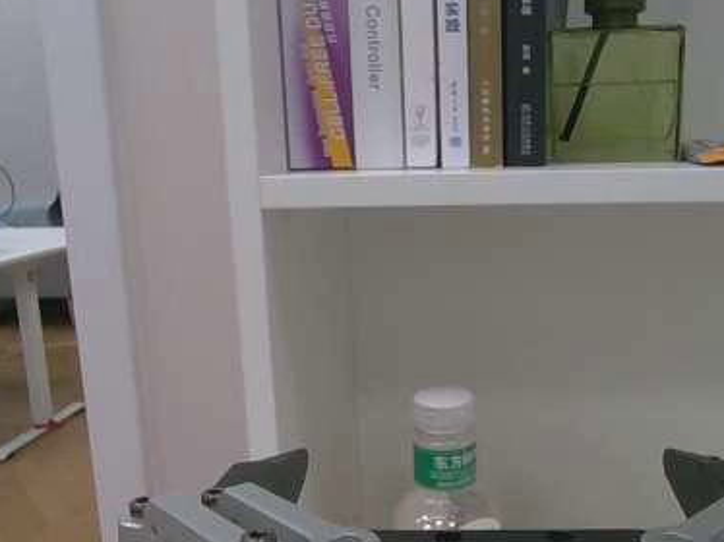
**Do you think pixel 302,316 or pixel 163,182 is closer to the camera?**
pixel 302,316

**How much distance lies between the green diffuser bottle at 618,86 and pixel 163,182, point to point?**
about 0.409 m

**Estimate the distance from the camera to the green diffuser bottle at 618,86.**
about 0.495 m

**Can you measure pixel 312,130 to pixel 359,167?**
about 0.037 m

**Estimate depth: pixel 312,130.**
about 0.483 m

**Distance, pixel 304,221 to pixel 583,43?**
about 0.222 m

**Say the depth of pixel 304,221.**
about 0.530 m

